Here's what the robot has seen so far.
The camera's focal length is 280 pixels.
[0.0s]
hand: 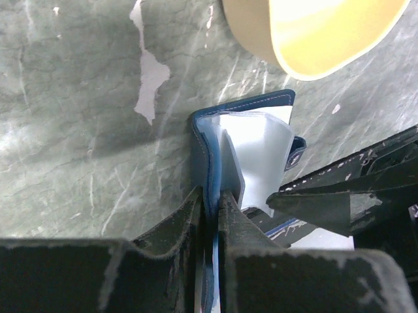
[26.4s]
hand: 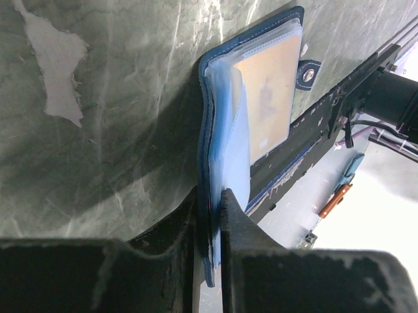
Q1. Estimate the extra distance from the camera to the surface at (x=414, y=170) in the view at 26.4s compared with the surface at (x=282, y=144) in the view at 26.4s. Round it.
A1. The gap is 24 inches.

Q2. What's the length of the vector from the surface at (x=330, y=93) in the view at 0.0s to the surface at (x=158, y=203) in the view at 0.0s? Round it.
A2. Roughly 7 inches.

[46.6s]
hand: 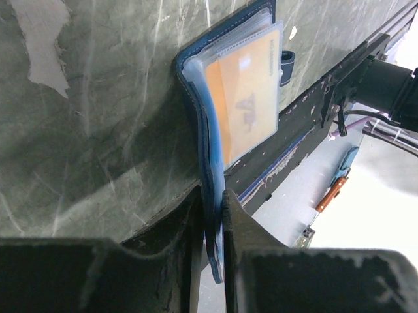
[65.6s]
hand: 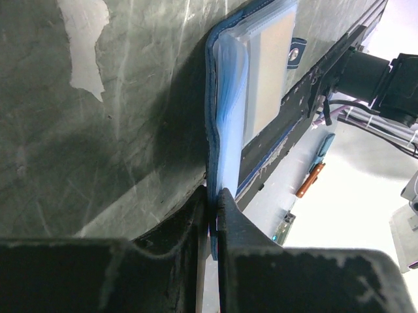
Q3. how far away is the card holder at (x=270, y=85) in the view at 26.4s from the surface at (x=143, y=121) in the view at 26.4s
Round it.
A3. Straight line: 4 inches.

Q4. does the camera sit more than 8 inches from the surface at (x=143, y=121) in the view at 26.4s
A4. no

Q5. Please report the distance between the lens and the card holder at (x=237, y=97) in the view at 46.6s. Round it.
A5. Depth: 7 inches.

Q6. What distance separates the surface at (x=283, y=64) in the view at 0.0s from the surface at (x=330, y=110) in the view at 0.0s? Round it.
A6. They're about 6 inches apart.

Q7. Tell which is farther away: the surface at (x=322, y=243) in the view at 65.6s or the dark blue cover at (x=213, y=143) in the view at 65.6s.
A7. The surface at (x=322, y=243) in the view at 65.6s, it's more distant.

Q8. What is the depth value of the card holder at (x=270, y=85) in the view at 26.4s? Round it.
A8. Around 8 inches.

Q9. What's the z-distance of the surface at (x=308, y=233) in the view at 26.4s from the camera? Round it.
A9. 29 inches or so.

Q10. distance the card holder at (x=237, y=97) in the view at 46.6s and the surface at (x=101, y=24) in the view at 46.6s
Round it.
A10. I'd say 4 inches.

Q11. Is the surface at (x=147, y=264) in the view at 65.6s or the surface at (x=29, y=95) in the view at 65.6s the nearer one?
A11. The surface at (x=147, y=264) in the view at 65.6s is closer to the camera.

